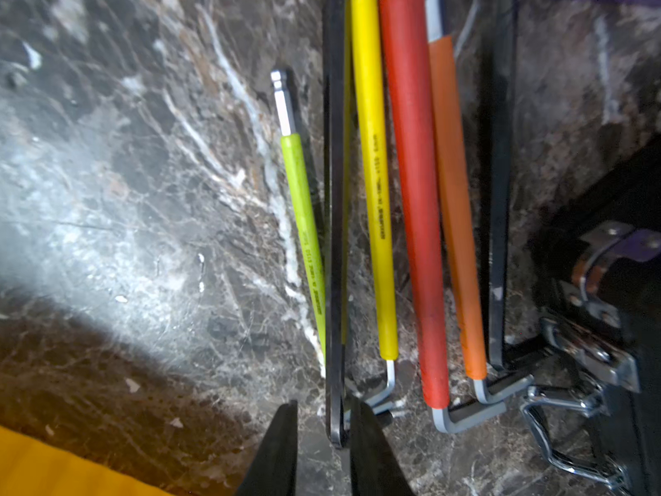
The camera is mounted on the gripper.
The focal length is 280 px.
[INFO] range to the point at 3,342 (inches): 4
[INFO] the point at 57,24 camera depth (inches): 3
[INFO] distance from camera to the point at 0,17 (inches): 3
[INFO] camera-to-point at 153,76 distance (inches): 3
